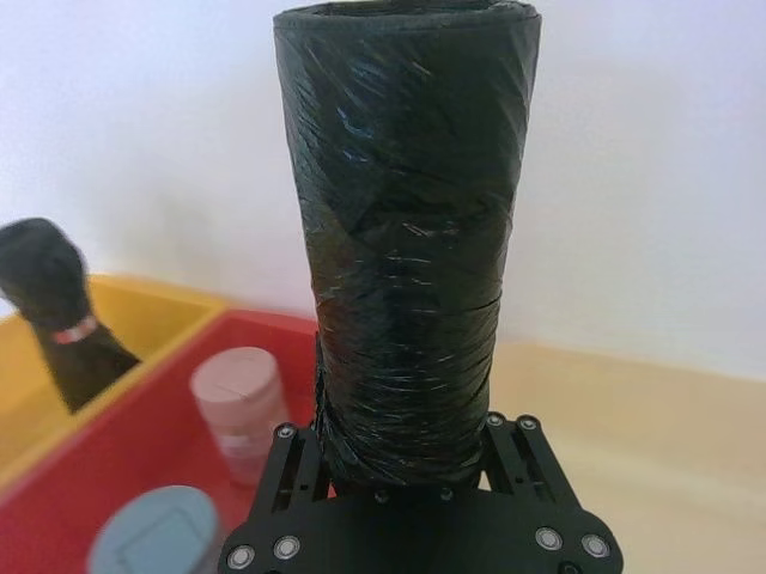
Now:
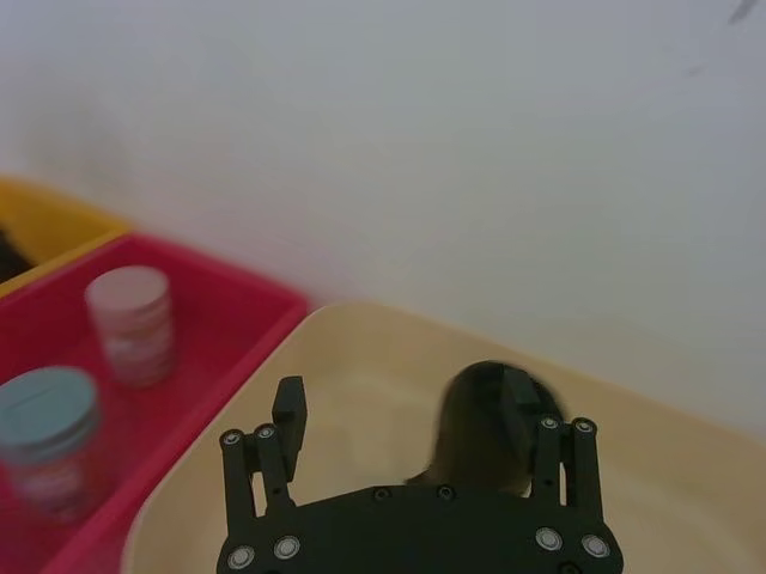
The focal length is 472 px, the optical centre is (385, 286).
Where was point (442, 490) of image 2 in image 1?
on the gripper
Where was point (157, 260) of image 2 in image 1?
[258, 335]
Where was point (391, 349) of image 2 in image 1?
[547, 398]
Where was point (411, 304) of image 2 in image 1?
[563, 338]
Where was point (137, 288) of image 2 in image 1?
[244, 373]
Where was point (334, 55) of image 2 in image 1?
hidden
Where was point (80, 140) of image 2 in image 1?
[165, 223]
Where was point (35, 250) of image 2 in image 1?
[137, 345]
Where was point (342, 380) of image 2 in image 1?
hidden
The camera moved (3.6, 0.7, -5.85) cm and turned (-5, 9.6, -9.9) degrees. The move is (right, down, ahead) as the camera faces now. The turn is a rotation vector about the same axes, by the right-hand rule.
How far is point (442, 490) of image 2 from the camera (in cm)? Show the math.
Match in image 1: it moves with the camera, so can't triangulate
Depth by eye ≈ 11.3 cm
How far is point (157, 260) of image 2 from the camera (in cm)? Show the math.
Match in image 1: (258, 335)
Lens distortion: small
Without the rotation = (258, 335) rotated by (5, -9.6, 9.9) degrees = (166, 265)
Shift in x = 166 − 157 = 9 px, too small to triangulate
Depth by eye ≈ 38.6 cm
